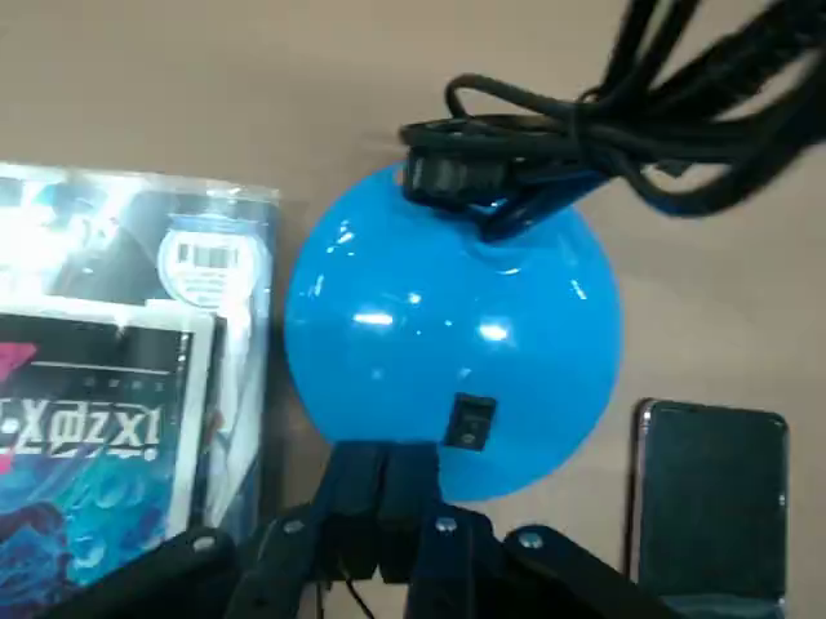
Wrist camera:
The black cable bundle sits 14 centimetres from the camera.
